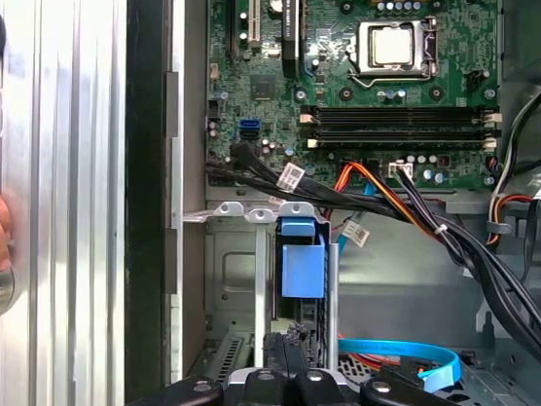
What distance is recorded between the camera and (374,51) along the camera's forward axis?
323 millimetres

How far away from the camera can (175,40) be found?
184 millimetres

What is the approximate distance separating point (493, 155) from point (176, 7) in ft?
0.906

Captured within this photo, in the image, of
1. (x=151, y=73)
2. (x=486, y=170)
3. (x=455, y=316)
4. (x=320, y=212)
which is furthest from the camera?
(x=455, y=316)

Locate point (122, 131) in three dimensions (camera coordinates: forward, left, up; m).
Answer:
(0.359, 0.141, 0.067)

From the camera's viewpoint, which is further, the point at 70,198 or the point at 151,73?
the point at 70,198

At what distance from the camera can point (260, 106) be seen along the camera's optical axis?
332 millimetres

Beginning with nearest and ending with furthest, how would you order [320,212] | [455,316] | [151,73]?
[151,73], [320,212], [455,316]

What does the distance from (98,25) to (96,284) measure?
0.813 feet

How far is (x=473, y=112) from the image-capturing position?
0.317 m

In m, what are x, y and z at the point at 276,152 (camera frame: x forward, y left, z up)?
(0.331, -0.005, 0.043)

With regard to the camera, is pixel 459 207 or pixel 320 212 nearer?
pixel 320 212

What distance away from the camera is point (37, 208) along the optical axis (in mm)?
365

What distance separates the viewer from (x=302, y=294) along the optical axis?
194mm

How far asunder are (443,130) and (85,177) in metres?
0.325

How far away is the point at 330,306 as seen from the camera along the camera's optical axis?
20.3 cm

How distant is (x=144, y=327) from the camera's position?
181 millimetres

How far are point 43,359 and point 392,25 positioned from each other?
1.456 ft

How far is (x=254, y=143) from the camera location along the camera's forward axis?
1.087 ft

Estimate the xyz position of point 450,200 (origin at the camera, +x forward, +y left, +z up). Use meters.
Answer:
(0.333, -0.155, 0.003)

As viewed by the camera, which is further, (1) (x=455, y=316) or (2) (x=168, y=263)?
(1) (x=455, y=316)

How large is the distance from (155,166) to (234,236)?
0.178m

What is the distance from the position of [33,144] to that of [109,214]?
103 mm
